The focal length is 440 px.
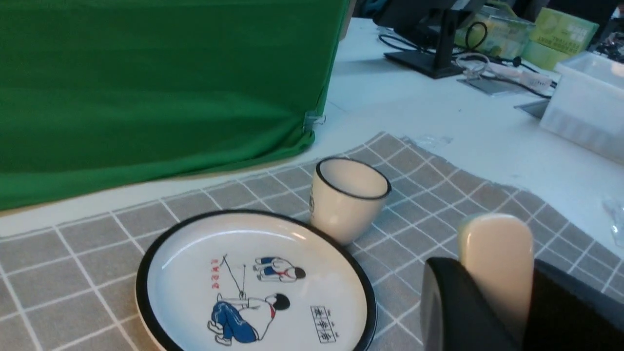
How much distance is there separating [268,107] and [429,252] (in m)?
0.249

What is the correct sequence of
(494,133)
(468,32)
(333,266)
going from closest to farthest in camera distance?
(333,266) < (494,133) < (468,32)

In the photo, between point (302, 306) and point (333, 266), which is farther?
point (333, 266)

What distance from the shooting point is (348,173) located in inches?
17.97

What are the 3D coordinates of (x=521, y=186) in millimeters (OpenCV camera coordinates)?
(334, 10, 711)

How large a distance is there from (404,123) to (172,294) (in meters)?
0.590

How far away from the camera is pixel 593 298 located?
3.65 inches

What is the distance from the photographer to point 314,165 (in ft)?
1.903

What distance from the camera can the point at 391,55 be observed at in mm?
1208

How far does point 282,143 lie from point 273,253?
0.207 m

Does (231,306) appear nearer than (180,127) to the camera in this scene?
Yes

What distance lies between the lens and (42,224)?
36.4cm

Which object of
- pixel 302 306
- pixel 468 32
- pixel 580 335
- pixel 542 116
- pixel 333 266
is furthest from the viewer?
pixel 468 32

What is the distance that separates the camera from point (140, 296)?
0.305 m

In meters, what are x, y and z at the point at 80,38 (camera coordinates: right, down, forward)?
(-0.178, -0.109, 0.338)

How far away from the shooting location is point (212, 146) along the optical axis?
0.491 metres

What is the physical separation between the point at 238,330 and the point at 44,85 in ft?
0.781

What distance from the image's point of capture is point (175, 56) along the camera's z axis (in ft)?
1.318

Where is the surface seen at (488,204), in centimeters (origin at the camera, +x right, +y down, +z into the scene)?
(24.6, 3.4, 62.1)

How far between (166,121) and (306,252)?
18.7 cm

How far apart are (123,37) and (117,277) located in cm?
19.2

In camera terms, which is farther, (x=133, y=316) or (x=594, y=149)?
(x=594, y=149)

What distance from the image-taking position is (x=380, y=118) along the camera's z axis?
31.50 inches
